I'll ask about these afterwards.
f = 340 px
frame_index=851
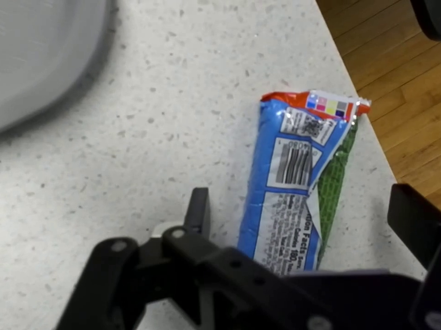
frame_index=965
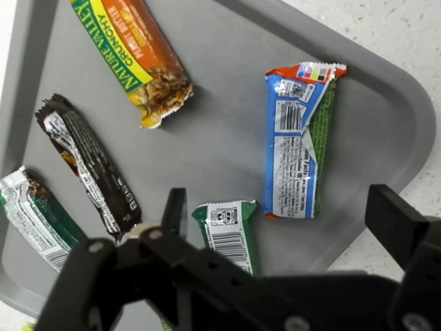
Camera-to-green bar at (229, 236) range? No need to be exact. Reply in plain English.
The depth of the green bar at (229, 236) is 29 centimeters.
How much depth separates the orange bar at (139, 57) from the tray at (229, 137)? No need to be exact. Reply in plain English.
The depth of the tray at (229, 137) exceeds that of the orange bar at (139, 57) by 5 centimeters.
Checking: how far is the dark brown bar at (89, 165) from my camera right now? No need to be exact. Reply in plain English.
Looking through the camera, the dark brown bar at (89, 165) is about 27 centimeters away.
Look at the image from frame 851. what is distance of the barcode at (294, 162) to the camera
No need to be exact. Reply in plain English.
The barcode at (294, 162) has a depth from the camera of 15 centimeters.
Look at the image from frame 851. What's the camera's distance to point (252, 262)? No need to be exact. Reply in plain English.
Measured from the camera, point (252, 262) is 9 centimeters away.
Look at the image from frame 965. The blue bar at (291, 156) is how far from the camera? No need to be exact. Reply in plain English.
The estimated depth of the blue bar at (291, 156) from the camera is 25 centimeters.
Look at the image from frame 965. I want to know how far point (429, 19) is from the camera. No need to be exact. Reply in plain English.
The estimated depth of point (429, 19) from the camera is 21 centimeters.
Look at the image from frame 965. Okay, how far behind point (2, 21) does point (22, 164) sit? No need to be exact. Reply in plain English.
Along the depth axis, point (22, 164) lies beyond point (2, 21) by 6 centimeters.
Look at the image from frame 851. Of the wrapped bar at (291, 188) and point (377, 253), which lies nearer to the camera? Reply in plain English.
Looking at the wrapped bar at (291, 188) and point (377, 253), what sits nearer the lens is the wrapped bar at (291, 188).
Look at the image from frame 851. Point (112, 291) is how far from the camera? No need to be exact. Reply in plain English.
The z-distance from the camera to point (112, 291) is 9 centimeters.
